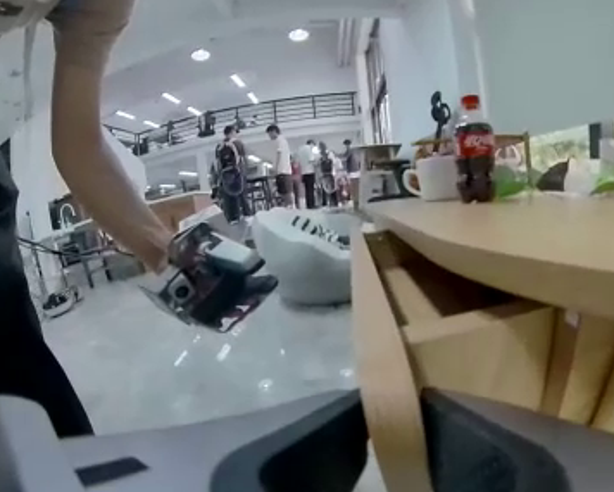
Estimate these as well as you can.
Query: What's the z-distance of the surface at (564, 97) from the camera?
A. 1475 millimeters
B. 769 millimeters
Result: B. 769 millimeters
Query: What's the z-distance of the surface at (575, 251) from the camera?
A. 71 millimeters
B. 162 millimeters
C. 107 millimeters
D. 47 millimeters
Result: A. 71 millimeters
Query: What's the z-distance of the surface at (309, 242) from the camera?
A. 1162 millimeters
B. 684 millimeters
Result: A. 1162 millimeters
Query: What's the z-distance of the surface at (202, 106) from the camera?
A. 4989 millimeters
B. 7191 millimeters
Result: B. 7191 millimeters
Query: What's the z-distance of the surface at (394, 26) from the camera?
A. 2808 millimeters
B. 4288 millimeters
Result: A. 2808 millimeters
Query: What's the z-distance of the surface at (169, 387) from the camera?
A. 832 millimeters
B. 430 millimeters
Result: A. 832 millimeters
